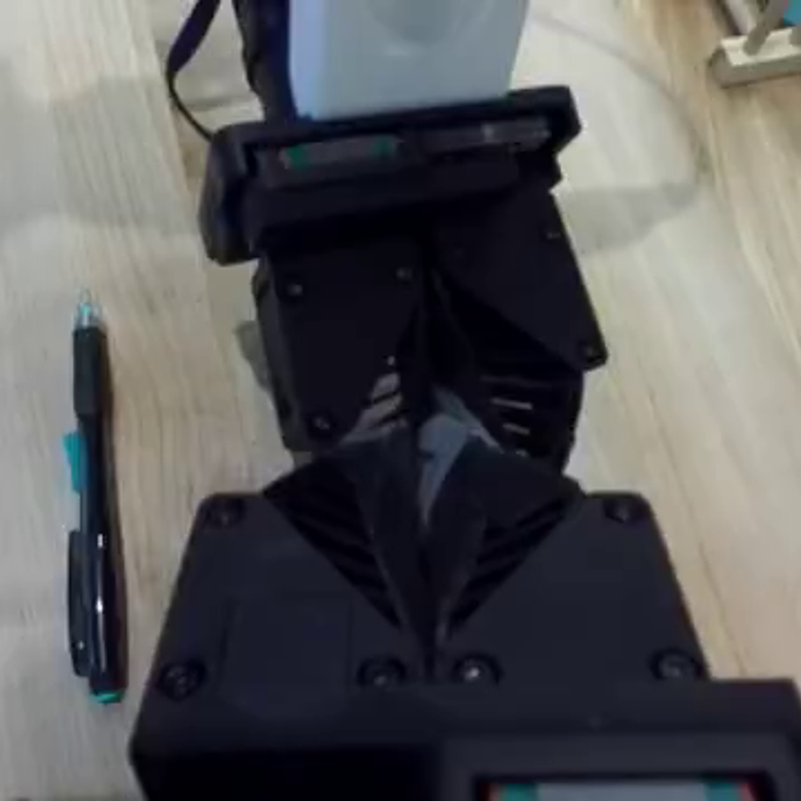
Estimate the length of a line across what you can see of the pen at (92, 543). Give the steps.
Physical span ≈ 14.6 cm
Edge pixels: (83, 294), (99, 699)
Apparent span = √((99 − 83)² + (699 − 294)²) = 405 px
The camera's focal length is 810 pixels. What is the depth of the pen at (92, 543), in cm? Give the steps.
Distance = focal length × physical span ÷ apparent span = 810 × 14.6 ÷ 405 = 29.2 cm
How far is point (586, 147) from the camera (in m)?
0.369
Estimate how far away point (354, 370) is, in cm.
20.7
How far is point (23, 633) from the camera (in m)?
0.267
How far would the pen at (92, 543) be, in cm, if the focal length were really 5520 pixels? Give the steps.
Distance = focal length × physical span ÷ apparent span = 5520 × 14.6 ÷ 405 = 199.0 cm
